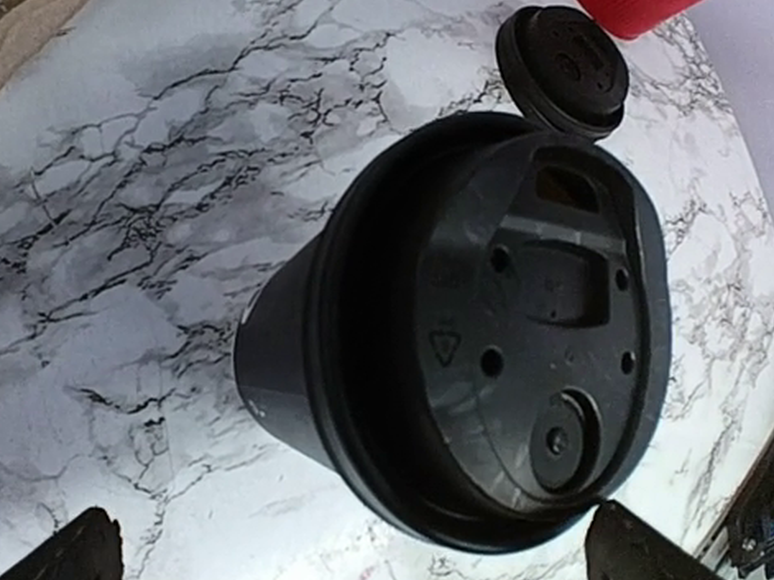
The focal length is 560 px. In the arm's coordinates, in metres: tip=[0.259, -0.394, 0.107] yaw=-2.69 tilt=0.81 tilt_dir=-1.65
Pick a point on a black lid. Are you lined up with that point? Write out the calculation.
Black lid: at (564, 71)
Where the gripper would land, going straight down: (220, 473)
Gap right in the picture ≈ 0.170 m
Gap up in the picture ≈ 0.188 m
Picture right, in the arm's axes = (cos(yaw), sin(yaw)) = (cos(-2.69), sin(-2.69)) = (-0.900, -0.436)
Picture up, in the arm's axes = (-sin(yaw), cos(yaw)) = (0.436, -0.900)
Move = gap right · picture right + gap up · picture up = 0.170 · (-0.900, -0.436) + 0.188 · (0.436, -0.900) = (-0.071, -0.243) m
Target = tip + move = (0.259, -0.394) + (-0.071, -0.243) = (0.188, -0.637) m
Length of the move = √((-0.071)² + (-0.243)²) = 0.253 m
Lined up (within 0.02 m)? 0.253 ≥ 0.02, so no
